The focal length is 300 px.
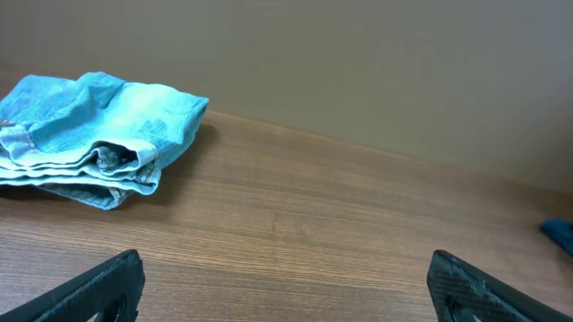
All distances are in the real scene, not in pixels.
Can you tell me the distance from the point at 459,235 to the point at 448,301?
0.456m

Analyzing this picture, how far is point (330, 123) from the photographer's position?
634 mm

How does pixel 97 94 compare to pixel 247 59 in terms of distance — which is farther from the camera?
pixel 247 59

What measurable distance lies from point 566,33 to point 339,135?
1.543 ft

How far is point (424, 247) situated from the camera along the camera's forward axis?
0.414 meters

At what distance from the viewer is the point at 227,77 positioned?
22.25 inches

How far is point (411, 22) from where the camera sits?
53.0 cm

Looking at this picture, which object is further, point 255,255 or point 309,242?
point 309,242

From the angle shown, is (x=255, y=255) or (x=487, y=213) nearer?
(x=255, y=255)

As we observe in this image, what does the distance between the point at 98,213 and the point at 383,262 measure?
0.328 m

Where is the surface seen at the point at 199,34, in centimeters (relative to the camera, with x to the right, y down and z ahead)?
(-15.4, -22.4, 51.9)

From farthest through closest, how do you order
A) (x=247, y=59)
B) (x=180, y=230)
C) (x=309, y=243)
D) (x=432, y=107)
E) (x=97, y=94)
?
(x=432, y=107), (x=247, y=59), (x=97, y=94), (x=309, y=243), (x=180, y=230)

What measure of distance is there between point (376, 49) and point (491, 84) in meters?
0.268

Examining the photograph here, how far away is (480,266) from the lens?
416mm

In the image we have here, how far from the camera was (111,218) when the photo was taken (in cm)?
30.3

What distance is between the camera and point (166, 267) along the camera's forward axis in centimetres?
27.5

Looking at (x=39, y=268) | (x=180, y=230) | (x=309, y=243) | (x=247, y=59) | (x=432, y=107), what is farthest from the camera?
(x=432, y=107)

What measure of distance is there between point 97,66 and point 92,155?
13.74 inches

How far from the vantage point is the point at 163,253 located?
0.286 metres

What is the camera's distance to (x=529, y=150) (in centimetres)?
70.9

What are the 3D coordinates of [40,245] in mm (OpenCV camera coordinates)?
(-215, 74, 258)

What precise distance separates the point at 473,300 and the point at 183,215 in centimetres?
31.1

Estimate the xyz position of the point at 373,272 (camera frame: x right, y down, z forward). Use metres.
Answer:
(0.103, 0.131, 0.345)
